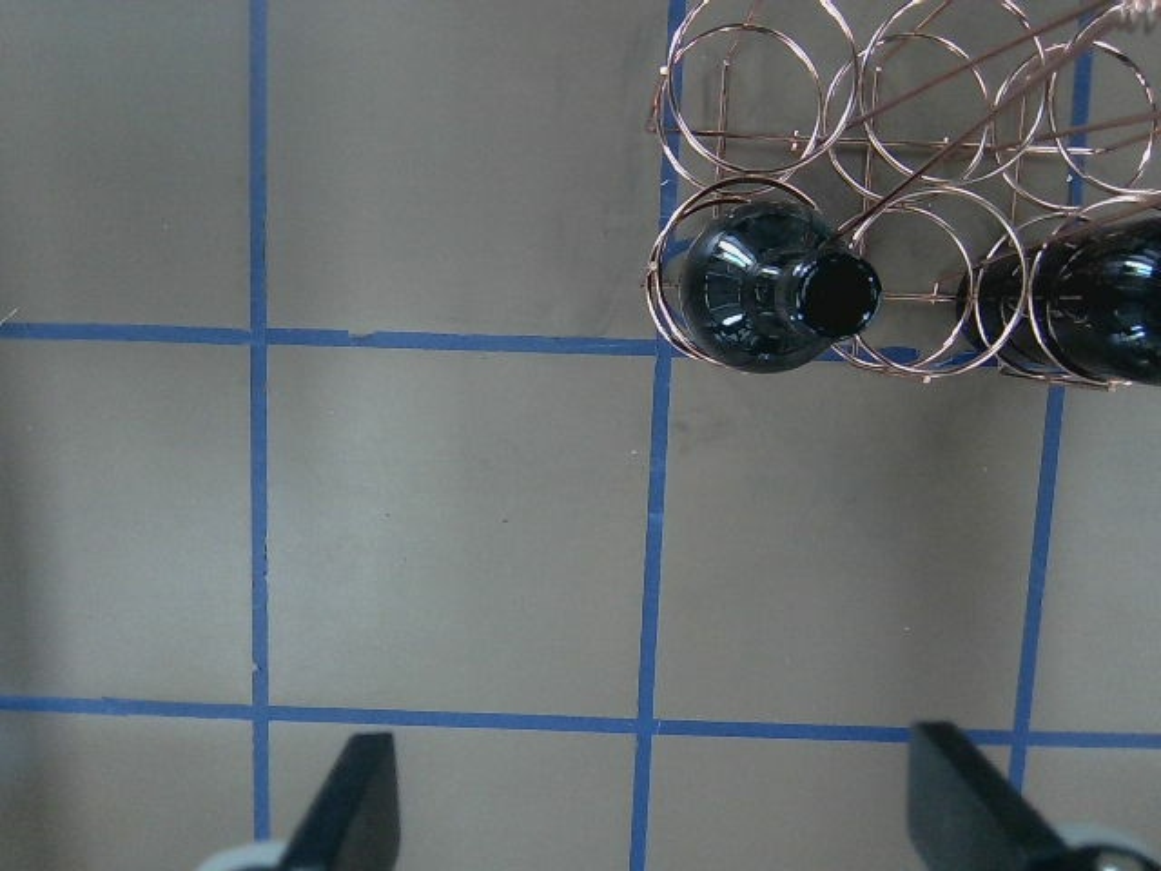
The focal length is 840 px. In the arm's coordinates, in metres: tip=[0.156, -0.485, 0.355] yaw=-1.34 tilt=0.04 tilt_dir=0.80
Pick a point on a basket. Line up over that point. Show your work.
Basket: at (853, 109)
Going straight down, the gripper lands at: (617, 493)
Error right in the image ≈ 0.128 m
Error up in the image ≈ 0.213 m
Image right, in the arm's axes = (cos(yaw), sin(yaw)) = (cos(-1.34), sin(-1.34)) = (0.229, -0.973)
Image up, in the arm's axes = (-sin(yaw), cos(yaw)) = (0.973, 0.229)
Move = error right * image right + error up * image up = 0.128 * (0.229, -0.973) + 0.213 * (0.973, 0.229) = (0.237, -0.076) m
Target = tip + move = (0.156, -0.485) + (0.237, -0.076) = (0.393, -0.561) m
Distance to move = sqrt(0.237^2 + (-0.076)^2) = 0.249 m
Lined up to begin with (within 0.02 m)? 0.249 >= 0.02, so no
